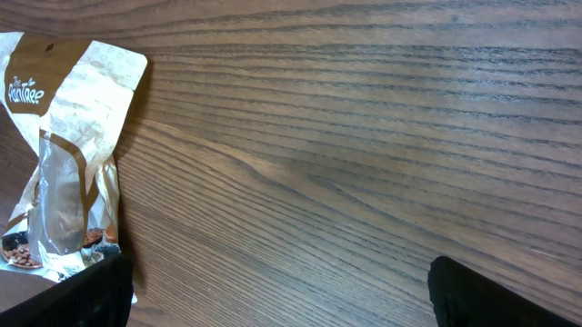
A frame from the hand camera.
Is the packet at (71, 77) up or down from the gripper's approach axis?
The gripper should go up.
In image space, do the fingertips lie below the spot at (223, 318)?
No.
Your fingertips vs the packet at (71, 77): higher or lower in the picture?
The fingertips are lower in the picture.
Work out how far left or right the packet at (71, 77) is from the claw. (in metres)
My estimate is 0.152 m left.
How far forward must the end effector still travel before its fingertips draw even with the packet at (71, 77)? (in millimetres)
That'd be 136 mm.
